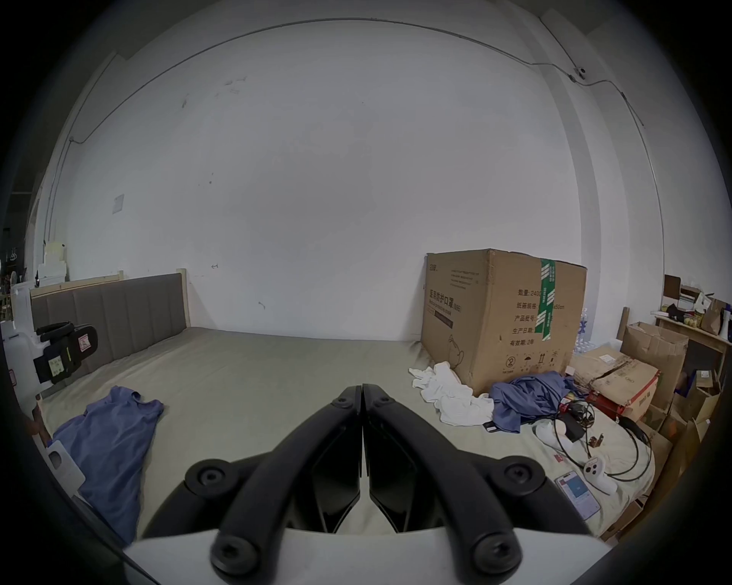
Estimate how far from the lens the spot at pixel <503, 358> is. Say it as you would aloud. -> Five hundred ninety-eight millimetres
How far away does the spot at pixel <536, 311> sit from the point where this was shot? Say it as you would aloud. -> Five hundred seventy-six millimetres
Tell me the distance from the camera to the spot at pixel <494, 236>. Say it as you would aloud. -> One thousand one hundred forty-four millimetres
